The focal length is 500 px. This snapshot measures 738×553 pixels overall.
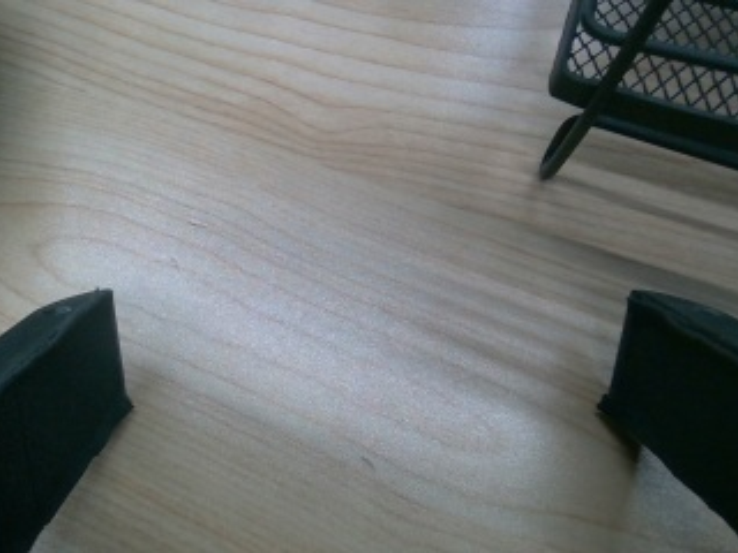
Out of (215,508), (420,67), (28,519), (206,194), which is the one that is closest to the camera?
(28,519)

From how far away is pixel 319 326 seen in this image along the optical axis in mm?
102

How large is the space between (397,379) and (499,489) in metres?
0.03

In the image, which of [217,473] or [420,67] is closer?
[217,473]

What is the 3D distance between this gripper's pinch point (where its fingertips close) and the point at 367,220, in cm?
1.9

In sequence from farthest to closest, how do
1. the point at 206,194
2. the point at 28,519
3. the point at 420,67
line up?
the point at 420,67
the point at 206,194
the point at 28,519

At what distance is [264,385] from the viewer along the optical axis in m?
0.10

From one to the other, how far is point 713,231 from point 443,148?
63mm

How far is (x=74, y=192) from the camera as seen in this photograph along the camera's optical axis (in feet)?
0.37

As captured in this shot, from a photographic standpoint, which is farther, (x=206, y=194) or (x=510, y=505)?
(x=206, y=194)

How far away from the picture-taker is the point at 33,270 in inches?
4.03

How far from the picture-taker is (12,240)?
0.10 meters

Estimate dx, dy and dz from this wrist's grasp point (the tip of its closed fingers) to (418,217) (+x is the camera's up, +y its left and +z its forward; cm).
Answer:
(2.0, -1.3, 0.3)

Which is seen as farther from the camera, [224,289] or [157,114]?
[157,114]

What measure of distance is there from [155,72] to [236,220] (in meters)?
0.05

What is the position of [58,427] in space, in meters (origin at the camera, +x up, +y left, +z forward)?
(-0.020, 0.042, 0.063)

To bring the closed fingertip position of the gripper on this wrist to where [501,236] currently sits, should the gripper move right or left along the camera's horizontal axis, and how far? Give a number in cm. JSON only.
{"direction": "right", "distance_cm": 3.1}

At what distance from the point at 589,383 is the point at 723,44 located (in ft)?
0.36

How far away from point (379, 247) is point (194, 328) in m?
0.04

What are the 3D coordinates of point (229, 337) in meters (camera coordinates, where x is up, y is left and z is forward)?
(-0.012, 0.028, 0.099)

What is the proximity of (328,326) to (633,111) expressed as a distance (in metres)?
0.07

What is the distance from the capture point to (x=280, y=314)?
0.337ft

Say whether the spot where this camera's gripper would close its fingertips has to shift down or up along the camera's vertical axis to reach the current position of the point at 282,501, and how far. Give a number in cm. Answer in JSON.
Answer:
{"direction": "down", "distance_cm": 3.3}

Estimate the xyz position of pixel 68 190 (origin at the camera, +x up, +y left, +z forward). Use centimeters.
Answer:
(2.1, 7.1, 11.2)

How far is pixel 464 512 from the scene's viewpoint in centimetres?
8.9

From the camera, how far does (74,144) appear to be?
118 millimetres

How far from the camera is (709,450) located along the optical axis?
0.234 ft
